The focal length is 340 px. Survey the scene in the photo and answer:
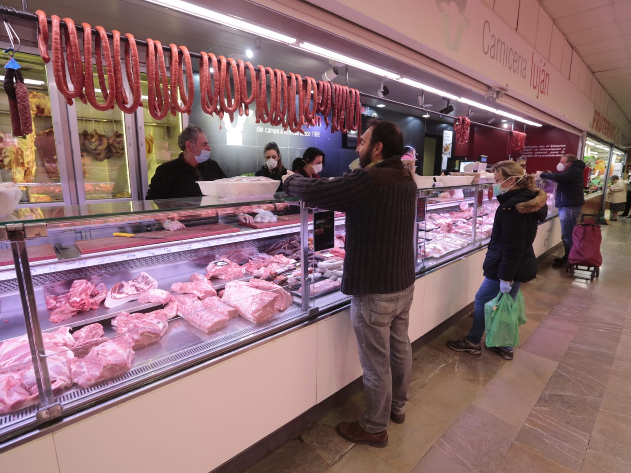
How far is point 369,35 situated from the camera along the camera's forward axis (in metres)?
2.94

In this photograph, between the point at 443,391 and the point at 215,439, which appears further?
the point at 443,391

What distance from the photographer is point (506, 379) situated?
3.15 meters

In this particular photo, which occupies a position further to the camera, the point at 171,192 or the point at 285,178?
the point at 171,192

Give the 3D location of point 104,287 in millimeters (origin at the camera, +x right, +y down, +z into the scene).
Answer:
(-1343, 326, 2187)

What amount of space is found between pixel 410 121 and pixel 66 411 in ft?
30.5

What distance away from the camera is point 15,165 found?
14.0 feet

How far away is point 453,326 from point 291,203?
3.03 m

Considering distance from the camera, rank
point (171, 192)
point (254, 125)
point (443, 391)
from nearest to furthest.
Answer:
point (443, 391), point (171, 192), point (254, 125)

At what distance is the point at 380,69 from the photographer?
367cm

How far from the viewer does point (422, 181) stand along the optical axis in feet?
10.8

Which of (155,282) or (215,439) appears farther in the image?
(155,282)

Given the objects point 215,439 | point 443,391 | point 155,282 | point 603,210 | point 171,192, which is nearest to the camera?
point 215,439

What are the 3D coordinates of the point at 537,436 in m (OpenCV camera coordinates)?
(1.61, 1.45, 2.47)

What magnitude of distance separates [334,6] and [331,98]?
0.98 metres

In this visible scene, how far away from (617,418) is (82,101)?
171 inches

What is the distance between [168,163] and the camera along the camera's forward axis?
3.73m

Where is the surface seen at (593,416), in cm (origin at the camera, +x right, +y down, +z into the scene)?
(218, 141, 268)

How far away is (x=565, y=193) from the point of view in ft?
22.4

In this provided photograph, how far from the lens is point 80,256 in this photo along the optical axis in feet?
6.86

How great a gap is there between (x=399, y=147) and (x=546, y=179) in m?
6.17

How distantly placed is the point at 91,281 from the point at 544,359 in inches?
161

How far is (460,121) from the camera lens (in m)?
6.02
